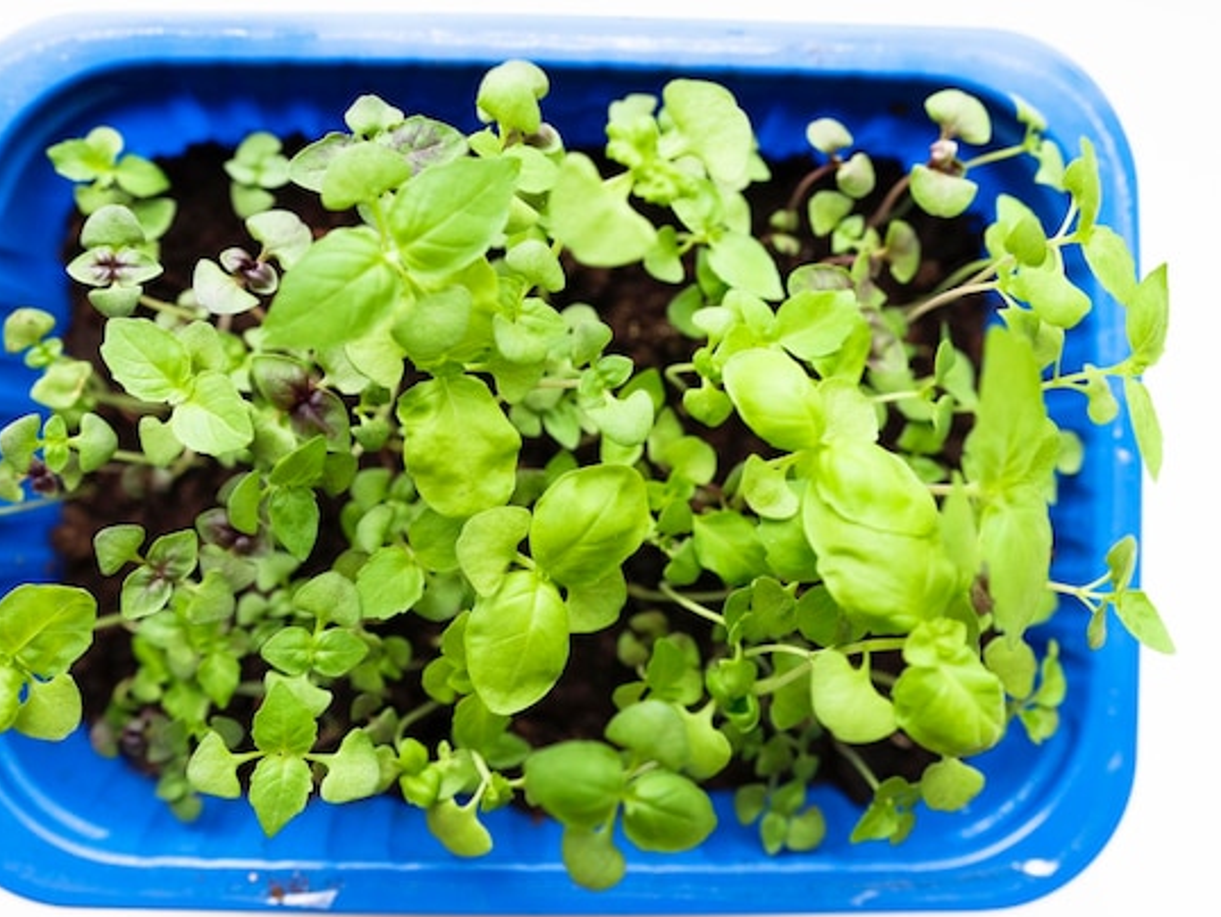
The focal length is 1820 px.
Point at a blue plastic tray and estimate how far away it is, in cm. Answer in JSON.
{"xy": [434, 71], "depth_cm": 28.4}
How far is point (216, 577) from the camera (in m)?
0.261
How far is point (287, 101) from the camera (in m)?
0.292
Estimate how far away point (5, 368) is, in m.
0.290
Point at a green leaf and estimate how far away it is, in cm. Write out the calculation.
Location: (516, 643)
Endpoints: (500, 713), (532, 573)
Apparent size = √((532 - 500)² + (713 - 573)²) = 144 px
True size ≈ 1.9 cm
Distance from the camera = focal length × true size / apparent size = 1820 × 1.9 / 144 = 24.0 cm
